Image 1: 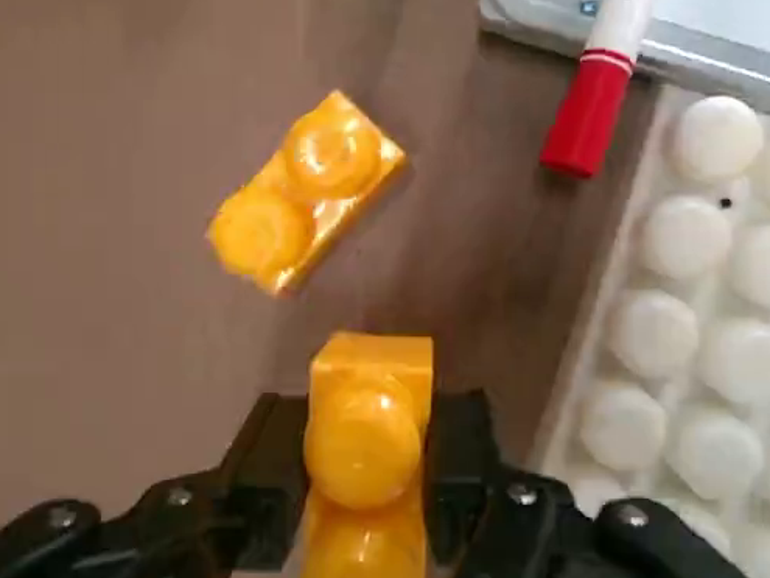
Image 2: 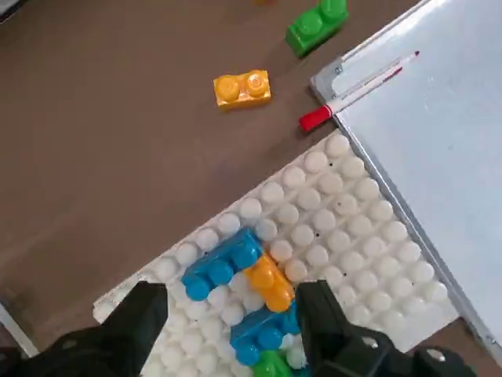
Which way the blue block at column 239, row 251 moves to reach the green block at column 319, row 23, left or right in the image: right.
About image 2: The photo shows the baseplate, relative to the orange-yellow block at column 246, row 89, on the right.
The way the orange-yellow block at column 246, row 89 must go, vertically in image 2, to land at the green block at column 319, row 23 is up.
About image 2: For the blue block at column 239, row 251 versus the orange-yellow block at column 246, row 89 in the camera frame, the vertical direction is down.
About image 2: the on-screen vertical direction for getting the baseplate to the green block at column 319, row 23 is up
